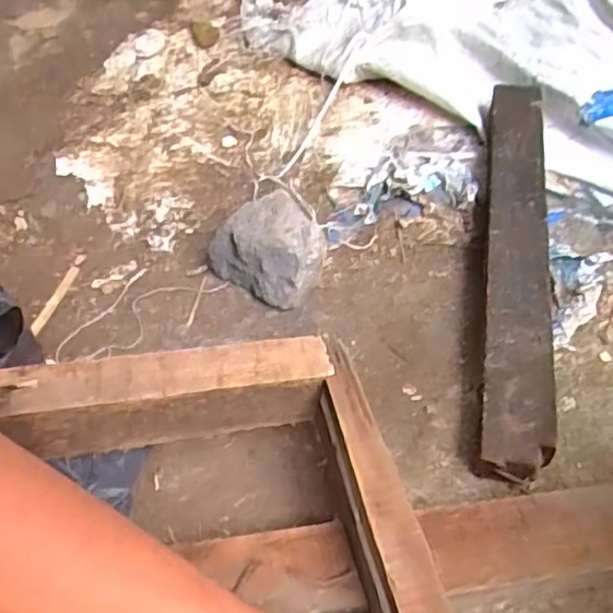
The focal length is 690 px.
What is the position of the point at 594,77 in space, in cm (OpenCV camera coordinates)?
(33.2, -26.4, 79.4)

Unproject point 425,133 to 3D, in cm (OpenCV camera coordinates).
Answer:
(14.2, -20.5, 82.1)

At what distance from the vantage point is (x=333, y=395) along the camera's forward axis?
0.485 meters

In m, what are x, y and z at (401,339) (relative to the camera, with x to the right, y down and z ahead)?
(0.087, 0.030, 0.637)

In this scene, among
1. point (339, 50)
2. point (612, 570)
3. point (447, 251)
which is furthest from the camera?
point (339, 50)

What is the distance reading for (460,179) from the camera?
28.50 inches

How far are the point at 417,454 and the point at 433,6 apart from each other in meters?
0.580

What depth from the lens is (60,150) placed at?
32.79 inches

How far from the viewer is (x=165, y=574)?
0.987ft

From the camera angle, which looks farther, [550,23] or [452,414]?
[550,23]

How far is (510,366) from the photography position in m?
0.561

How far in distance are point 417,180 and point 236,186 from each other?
204 millimetres

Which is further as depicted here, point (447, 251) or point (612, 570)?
point (447, 251)

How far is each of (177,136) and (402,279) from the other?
0.352 m

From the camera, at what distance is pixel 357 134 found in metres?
0.831

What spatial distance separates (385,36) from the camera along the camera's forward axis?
0.869m

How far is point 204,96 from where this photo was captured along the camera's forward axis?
2.929 feet

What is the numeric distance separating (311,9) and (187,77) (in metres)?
0.188

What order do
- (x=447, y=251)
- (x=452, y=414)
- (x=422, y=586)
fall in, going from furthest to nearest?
1. (x=447, y=251)
2. (x=452, y=414)
3. (x=422, y=586)

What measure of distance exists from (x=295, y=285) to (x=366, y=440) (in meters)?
0.211

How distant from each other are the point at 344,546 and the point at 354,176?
427 millimetres

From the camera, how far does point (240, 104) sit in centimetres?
88.4

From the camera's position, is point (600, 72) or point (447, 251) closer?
point (447, 251)
